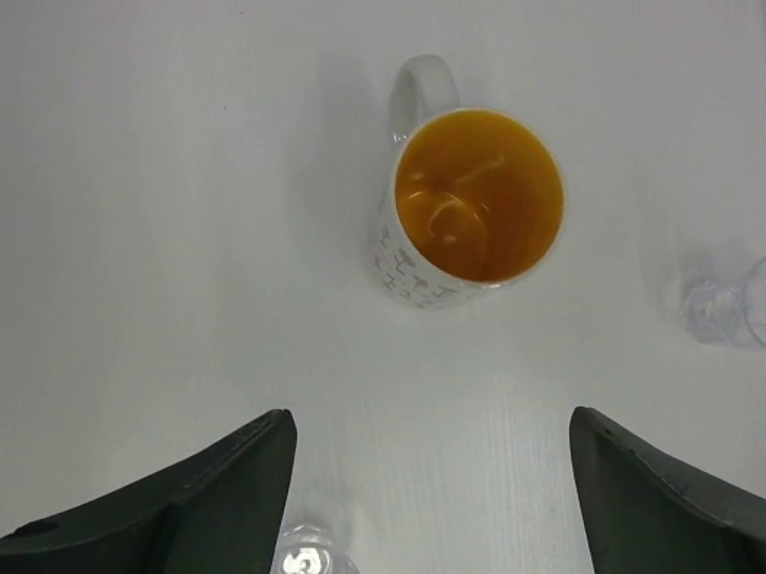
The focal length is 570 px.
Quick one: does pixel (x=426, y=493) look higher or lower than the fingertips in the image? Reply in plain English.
In the image, pixel (x=426, y=493) appears lower than the fingertips.

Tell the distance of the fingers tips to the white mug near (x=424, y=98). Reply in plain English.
Straight-line range from the fingertips to the white mug near (x=424, y=98): 18.9 cm.

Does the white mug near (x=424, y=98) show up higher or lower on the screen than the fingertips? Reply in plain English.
In the frame, the white mug near (x=424, y=98) appears higher than the fingertips.

